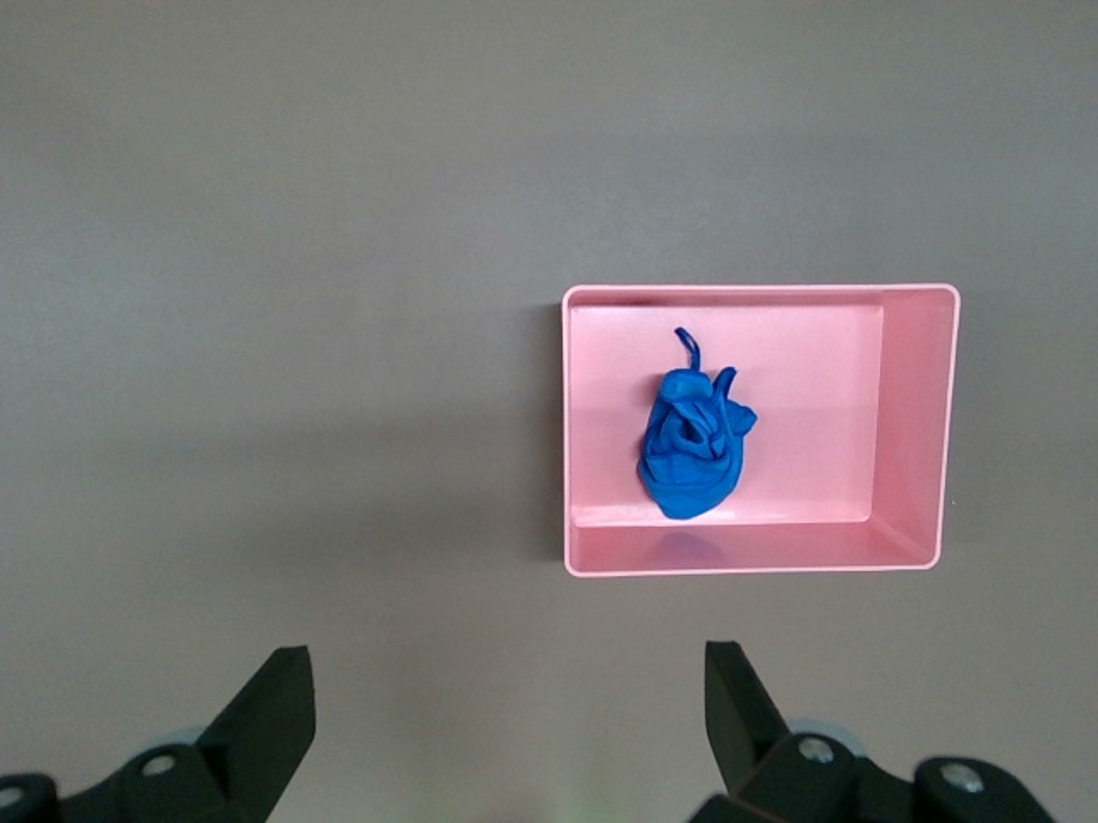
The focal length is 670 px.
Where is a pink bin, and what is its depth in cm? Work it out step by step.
Position in the image: (844, 367)
Opposite edges: (565, 431), (948, 429)
Span in pixels = √((948 − 565)² + (431 − 429)²) = 383 px
Physical span ≈ 33.3 cm
Depth = focal length × physical span ÷ span in pixels = 670 × 33.3 ÷ 383 = 58.3 cm
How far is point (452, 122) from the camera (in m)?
0.59
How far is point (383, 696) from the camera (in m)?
0.68
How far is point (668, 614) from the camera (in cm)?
67.1
